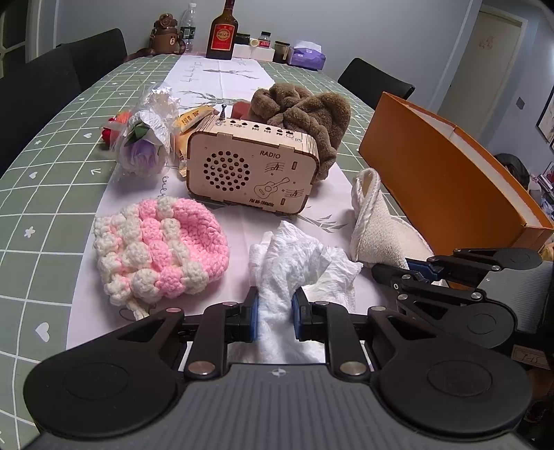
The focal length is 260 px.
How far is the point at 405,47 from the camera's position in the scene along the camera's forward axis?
97.3cm

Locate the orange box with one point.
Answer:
(450, 166)

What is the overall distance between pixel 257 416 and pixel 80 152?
351mm

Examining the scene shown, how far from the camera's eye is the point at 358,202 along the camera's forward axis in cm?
23.0

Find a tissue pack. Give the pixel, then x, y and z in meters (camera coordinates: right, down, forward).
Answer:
(306, 55), at (0.113, -0.724, 0.890)

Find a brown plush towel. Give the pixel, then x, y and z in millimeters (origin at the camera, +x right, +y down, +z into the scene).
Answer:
(304, 111), at (28, -132, 264)

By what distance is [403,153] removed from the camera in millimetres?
312

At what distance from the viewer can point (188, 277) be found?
0.148 m

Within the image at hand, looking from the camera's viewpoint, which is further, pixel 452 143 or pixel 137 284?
pixel 452 143

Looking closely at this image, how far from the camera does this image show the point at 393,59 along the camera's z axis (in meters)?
1.022

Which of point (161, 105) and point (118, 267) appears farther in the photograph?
point (161, 105)

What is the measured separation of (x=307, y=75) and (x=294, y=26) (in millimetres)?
311

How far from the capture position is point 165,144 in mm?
212

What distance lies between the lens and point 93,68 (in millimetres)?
443

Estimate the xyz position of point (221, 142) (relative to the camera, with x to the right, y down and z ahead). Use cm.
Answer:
(-4.7, -7.1, 19.8)

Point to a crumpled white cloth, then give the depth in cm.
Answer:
(294, 263), 14.1 cm

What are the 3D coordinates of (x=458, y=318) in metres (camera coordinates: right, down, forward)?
(0.098, 0.048, 0.110)

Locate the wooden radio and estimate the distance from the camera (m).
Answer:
(250, 170), 0.215 m

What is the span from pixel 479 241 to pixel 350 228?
142 millimetres

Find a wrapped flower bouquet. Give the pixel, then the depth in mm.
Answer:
(145,138), 197 mm

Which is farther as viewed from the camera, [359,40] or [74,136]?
[359,40]

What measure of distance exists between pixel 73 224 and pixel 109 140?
0.135 metres

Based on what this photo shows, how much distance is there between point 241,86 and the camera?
53.3 cm
